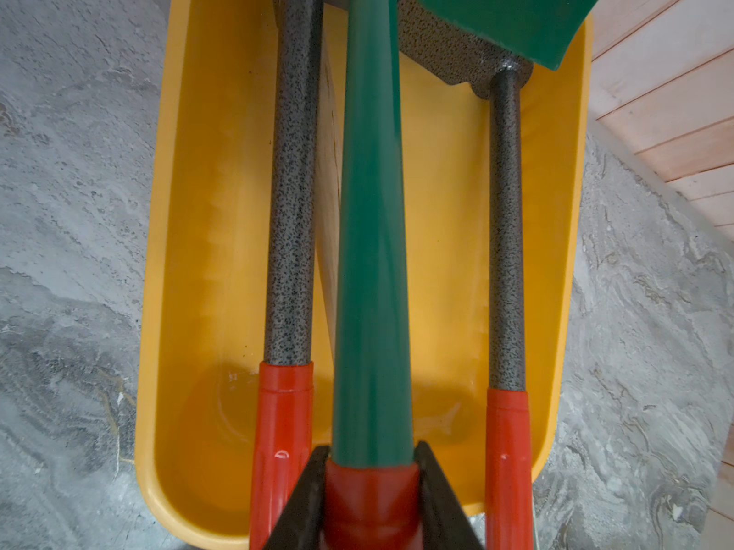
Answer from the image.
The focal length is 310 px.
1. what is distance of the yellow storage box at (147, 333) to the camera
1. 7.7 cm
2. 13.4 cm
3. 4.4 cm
2
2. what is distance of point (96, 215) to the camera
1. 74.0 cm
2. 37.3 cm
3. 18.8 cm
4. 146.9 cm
3
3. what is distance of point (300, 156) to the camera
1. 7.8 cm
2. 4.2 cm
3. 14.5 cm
3
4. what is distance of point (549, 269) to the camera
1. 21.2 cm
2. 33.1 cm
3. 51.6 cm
1
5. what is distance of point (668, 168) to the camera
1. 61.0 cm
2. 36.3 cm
2
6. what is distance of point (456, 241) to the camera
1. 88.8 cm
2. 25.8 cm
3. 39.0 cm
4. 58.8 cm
2
